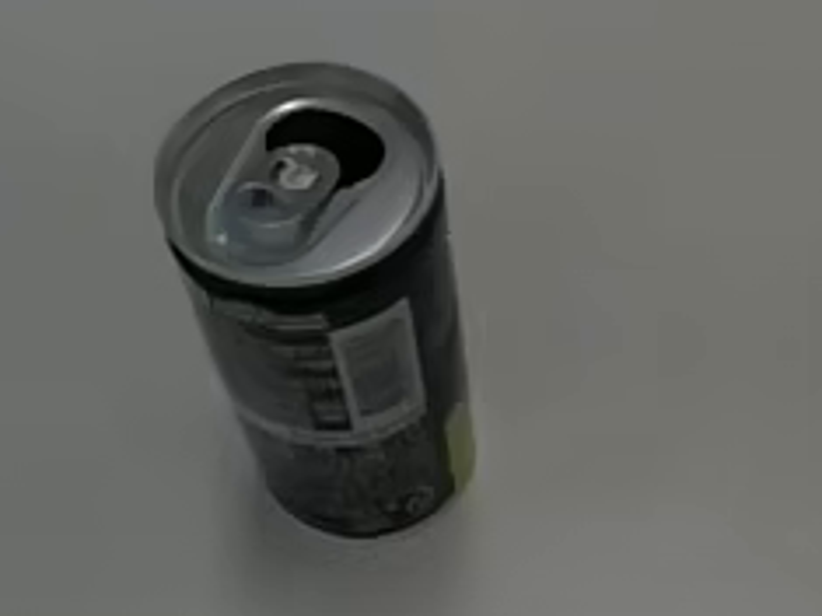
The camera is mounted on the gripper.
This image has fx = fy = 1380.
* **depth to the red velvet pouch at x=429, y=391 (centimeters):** Red velvet pouch not visible.
* **pixel of the can:** x=323, y=309
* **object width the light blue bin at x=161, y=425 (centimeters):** Light blue bin not found.
